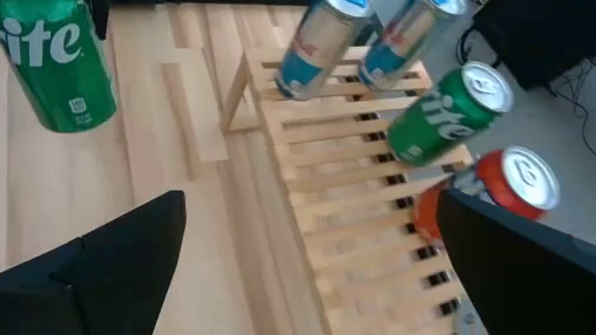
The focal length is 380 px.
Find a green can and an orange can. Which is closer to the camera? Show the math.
Green can: pixel (36, 6), depth ≈ 24.5 cm
Orange can: pixel (510, 178), depth ≈ 30.3 cm
Comparison: 24.5 < 30.3
Answer: green can
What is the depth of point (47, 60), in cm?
26.6
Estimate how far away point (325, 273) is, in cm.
34.7
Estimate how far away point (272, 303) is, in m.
0.481
